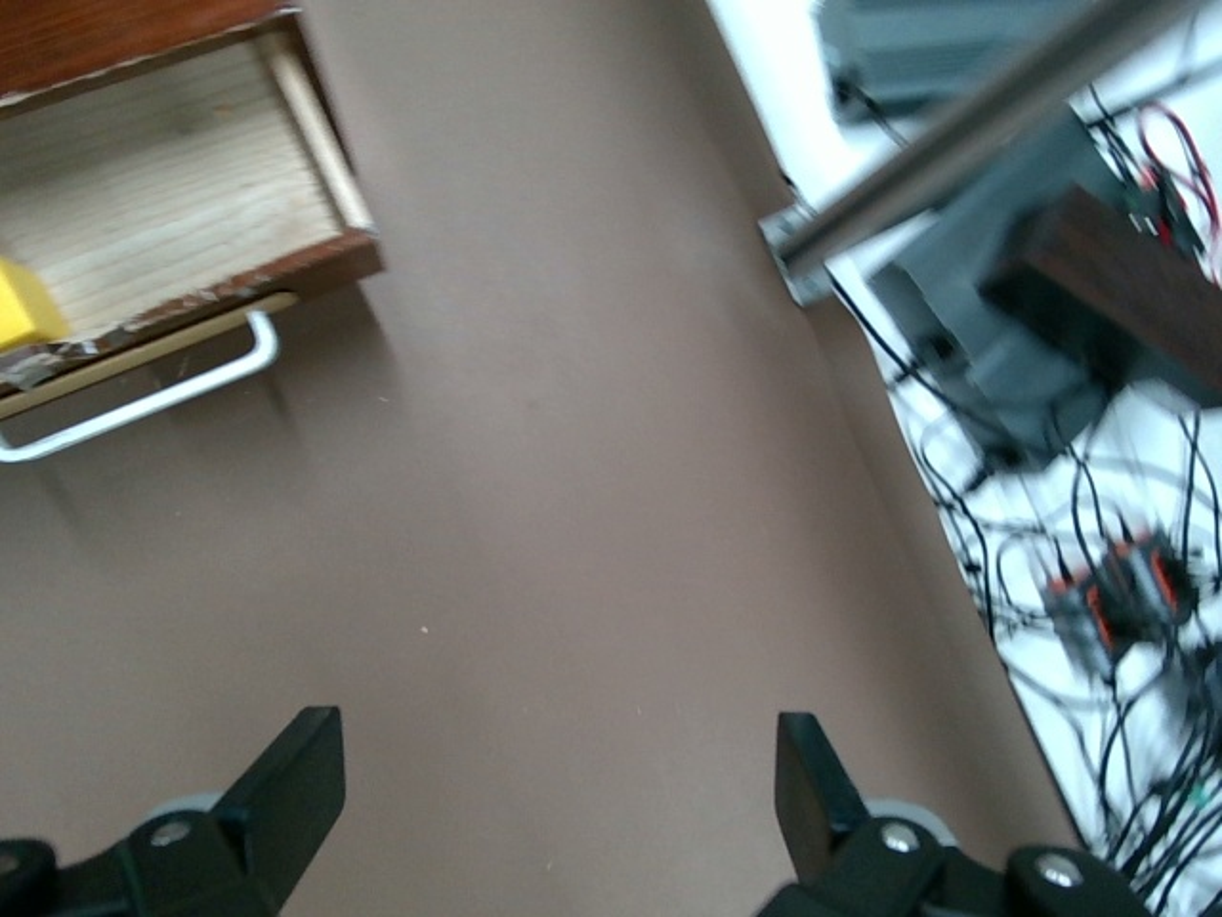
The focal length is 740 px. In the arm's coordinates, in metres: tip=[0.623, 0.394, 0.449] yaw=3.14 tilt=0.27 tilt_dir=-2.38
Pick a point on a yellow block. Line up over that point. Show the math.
Yellow block: at (31, 319)
Going straight down, the gripper lands at: (490, 573)
Gap right in the image ~ -0.253 m
Gap up in the image ~ 0.159 m
Image right, in the arm's axes = (cos(yaw), sin(yaw)) = (cos(3.14), sin(3.14)) = (-1.000, 0.002)
Image up, in the arm's axes = (-sin(yaw), cos(yaw)) = (-0.002, -1.000)
Move = gap right * image right + gap up * image up = -0.253 * (-1.000, 0.002) + 0.159 * (-0.002, -1.000) = (0.253, -0.160) m
Goal = tip + move = (0.623, 0.394) + (0.253, -0.160) = (0.876, 0.234) m
Distance to move = sqrt(0.253**2 + (-0.160)**2) = 0.299 m
Lined up to begin with (within 0.02 m)? 0.299 >= 0.02, so no
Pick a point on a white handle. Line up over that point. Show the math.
White handle: at (260, 358)
Going straight down, the gripper lands at: (490, 573)
Gap right in the image ~ -0.139 m
Gap up in the image ~ 0.142 m
Image right, in the arm's axes = (cos(yaw), sin(yaw)) = (cos(3.14), sin(3.14)) = (-1.000, 0.002)
Image up, in the arm's axes = (-sin(yaw), cos(yaw)) = (-0.002, -1.000)
Move = gap right * image right + gap up * image up = -0.139 * (-1.000, 0.002) + 0.142 * (-0.002, -1.000) = (0.139, -0.142) m
Goal = tip + move = (0.623, 0.394) + (0.139, -0.142) = (0.762, 0.252) m
Distance to move = sqrt(0.139**2 + (-0.142)**2) = 0.199 m
Lined up to begin with (within 0.02 m)? 0.199 >= 0.02, so no
